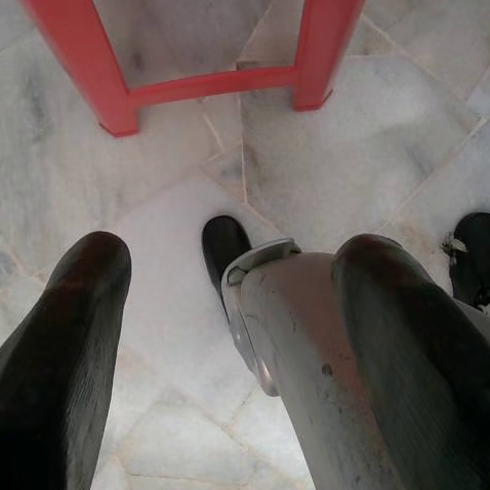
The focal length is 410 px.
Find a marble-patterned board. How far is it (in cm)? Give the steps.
Pixel: (332, 171)
Edges: (261, 213), (408, 61)
Size in pixels = √((408 - 261)² + (213 - 61)²) = 211 px
Real size ≈ 31.1 cm
Distance from the camera = focal length × real size / size in pixels = 410 × 31.1 / 211 = 60.4 cm
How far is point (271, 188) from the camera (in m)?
0.619
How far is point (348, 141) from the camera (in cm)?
61.2
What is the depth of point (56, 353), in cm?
6.0
